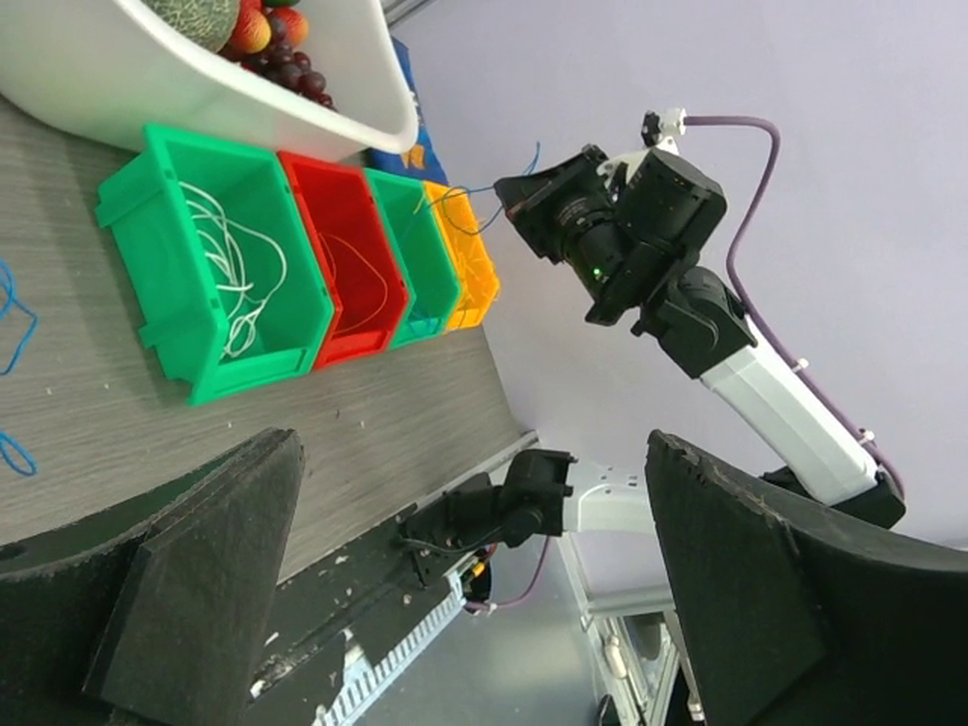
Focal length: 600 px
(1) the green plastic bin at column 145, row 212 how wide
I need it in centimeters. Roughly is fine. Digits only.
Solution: 13
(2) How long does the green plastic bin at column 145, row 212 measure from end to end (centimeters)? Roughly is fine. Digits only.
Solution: 19
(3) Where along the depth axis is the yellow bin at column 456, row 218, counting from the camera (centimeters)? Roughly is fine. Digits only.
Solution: 80
